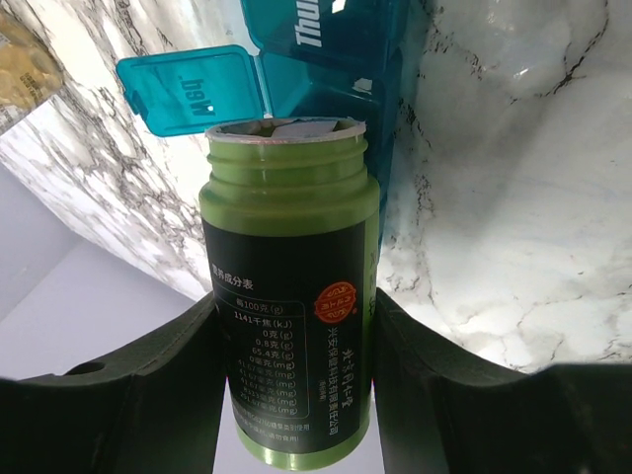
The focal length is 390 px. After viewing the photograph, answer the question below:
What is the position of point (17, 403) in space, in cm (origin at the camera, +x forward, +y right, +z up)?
(4.0, -3.2, -1.7)

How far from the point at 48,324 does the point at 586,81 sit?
0.755 meters

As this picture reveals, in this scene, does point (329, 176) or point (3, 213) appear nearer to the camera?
point (329, 176)

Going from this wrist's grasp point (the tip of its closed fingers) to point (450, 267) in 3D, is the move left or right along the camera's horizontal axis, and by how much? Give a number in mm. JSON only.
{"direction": "right", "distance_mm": 69}

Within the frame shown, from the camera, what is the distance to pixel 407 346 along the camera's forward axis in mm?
86

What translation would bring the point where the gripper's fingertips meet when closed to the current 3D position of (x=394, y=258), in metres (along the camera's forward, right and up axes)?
(0.053, 0.046, 0.010)

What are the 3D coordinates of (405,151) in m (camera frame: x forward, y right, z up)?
(0.139, 0.031, 0.032)

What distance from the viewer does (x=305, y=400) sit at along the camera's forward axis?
0.110m

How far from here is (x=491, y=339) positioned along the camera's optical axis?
0.219 meters

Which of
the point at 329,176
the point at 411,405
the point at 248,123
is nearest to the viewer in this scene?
the point at 411,405

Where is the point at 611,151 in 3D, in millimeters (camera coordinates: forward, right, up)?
(102, 78, 24)

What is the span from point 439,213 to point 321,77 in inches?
3.02

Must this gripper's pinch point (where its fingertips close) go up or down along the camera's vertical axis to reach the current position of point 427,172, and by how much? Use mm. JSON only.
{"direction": "up", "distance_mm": 44}

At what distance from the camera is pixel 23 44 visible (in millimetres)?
200

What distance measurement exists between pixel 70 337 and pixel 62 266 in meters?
0.138

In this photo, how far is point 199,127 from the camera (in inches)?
4.96

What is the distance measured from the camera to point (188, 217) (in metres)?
0.313

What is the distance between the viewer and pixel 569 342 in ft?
0.598

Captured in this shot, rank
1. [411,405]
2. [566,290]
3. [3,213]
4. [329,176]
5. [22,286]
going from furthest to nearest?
[22,286] > [3,213] > [566,290] > [329,176] > [411,405]

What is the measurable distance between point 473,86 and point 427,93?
0.046 feet

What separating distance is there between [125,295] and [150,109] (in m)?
0.610

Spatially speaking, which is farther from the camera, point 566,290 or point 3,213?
point 3,213

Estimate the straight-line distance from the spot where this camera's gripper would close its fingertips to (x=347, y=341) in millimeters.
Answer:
45

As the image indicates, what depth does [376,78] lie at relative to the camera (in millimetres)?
98

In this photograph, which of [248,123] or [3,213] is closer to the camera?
[248,123]

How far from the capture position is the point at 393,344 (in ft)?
0.292
